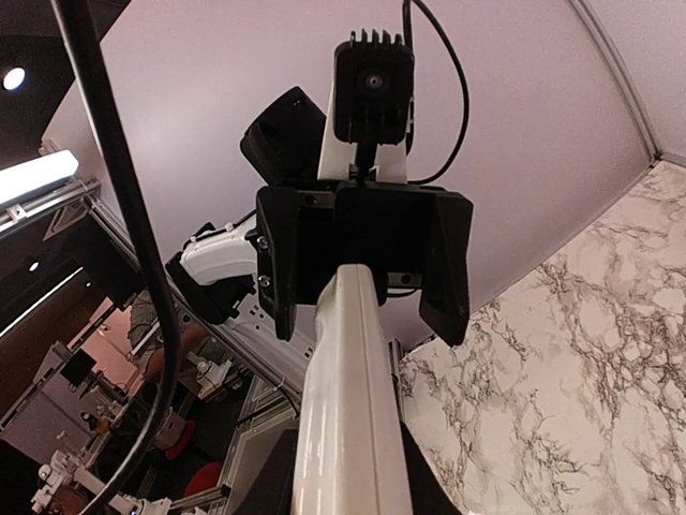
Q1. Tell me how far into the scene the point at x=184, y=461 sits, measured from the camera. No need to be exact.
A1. 213 centimeters or so.

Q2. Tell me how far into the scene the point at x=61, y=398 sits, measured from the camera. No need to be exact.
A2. 255 centimeters or so.

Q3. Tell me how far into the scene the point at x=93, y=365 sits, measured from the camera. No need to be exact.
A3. 285 centimeters or so.

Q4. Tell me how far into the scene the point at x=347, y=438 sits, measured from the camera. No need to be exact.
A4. 6 centimeters or so.

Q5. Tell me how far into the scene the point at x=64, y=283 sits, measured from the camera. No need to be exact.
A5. 387 centimeters or so.

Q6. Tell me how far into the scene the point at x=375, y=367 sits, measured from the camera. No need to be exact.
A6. 8 centimeters or so.

